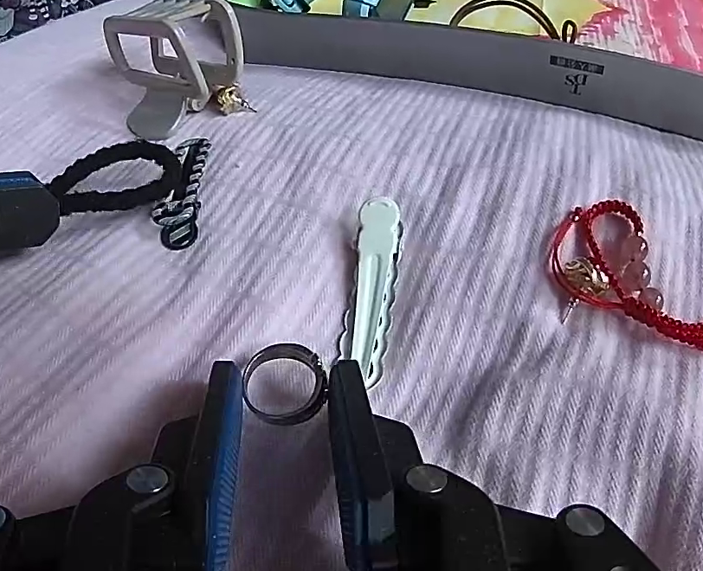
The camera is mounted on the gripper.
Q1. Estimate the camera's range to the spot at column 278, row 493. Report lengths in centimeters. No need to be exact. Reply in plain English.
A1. The spot at column 278, row 493 has a depth from the camera of 11 centimeters.

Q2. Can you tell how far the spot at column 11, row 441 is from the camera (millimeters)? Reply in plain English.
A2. The distance between the lens and the spot at column 11, row 441 is 101 millimeters.

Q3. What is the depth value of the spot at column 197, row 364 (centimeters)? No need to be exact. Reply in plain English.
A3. The spot at column 197, row 364 appears at a camera distance of 13 centimeters.

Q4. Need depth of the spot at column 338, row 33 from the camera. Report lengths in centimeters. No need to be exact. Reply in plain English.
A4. The spot at column 338, row 33 lies at roughly 22 centimeters from the camera.

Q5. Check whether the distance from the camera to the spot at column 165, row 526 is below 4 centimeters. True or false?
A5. false

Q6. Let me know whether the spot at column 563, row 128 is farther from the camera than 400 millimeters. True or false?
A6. false

